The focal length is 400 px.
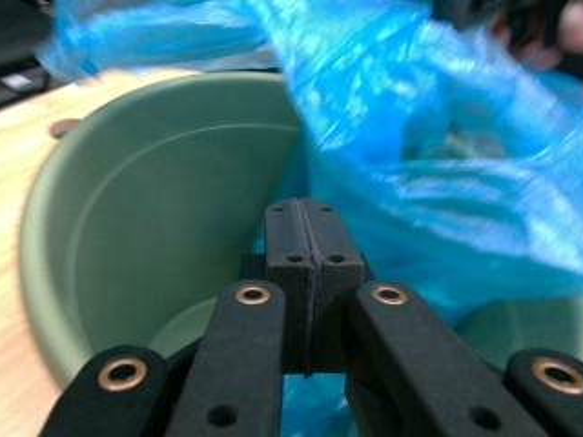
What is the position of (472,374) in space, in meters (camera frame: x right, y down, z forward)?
(0.025, 0.021, 0.056)

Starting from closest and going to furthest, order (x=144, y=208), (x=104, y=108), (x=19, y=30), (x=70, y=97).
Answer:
(x=104, y=108) < (x=144, y=208) < (x=70, y=97) < (x=19, y=30)

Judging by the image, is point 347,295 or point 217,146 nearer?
point 347,295

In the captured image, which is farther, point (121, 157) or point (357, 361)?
point (121, 157)

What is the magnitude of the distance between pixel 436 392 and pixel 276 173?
0.716 ft

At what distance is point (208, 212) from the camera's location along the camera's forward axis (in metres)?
0.26

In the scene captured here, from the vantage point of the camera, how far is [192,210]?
24.8cm

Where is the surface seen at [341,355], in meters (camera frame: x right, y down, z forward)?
(0.010, 0.029, 0.084)

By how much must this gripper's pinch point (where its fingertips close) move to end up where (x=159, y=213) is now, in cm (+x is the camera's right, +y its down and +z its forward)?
(-7.8, -1.0, 11.3)

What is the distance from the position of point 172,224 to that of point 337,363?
0.18 m

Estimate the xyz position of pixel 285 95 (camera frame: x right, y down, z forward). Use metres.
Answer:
(-0.004, -0.073, 0.235)

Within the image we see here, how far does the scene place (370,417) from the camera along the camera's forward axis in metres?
0.07

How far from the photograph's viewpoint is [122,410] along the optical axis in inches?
1.92

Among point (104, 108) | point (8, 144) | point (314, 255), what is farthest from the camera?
point (8, 144)

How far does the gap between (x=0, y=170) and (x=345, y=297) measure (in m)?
0.45

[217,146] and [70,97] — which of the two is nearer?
[217,146]

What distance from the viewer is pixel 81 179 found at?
0.524 feet

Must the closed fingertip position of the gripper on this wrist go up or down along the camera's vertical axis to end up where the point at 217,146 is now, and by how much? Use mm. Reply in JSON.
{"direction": "up", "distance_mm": 51}

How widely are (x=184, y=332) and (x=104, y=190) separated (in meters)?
0.14

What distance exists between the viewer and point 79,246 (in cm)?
15.9

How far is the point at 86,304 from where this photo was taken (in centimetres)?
16.0

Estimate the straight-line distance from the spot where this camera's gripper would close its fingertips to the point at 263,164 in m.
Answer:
0.15

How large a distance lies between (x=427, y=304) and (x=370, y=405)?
0.02 m

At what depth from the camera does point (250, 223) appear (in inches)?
11.00

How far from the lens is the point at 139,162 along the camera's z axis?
20.1 centimetres

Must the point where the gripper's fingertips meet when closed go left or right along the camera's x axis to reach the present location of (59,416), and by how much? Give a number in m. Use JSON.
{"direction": "left", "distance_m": 0.030}

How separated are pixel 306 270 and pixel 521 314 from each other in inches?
4.97
